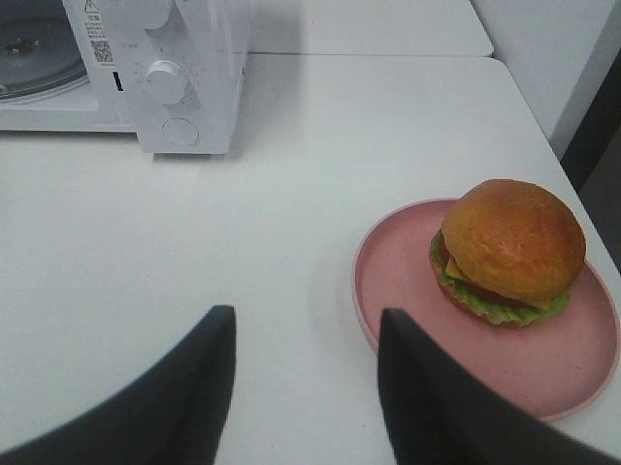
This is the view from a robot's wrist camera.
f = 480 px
**Question:** how far forward along the gripper's pointing direction is the burger relative to the finger tips
[A] 866 mm
[B] 1766 mm
[C] 208 mm
[D] 425 mm
**Answer:** [C]

**Question:** Check: the salmon-pink round plate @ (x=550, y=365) lies to the left of the end effector?
[A] No
[B] Yes
**Answer:** [A]

**Question:** Distance, please: fingertips to the microwave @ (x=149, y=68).
[A] 384 mm
[B] 743 mm
[C] 198 mm
**Answer:** [A]

**Question:** What forward distance along the tool axis separates the fingertips from the salmon-pink round plate?
[A] 199 mm
[B] 419 mm
**Answer:** [A]

**Question:** In the camera's picture, would you move the gripper up or down to point at the salmon-pink round plate?
[A] up
[B] down
**Answer:** [B]

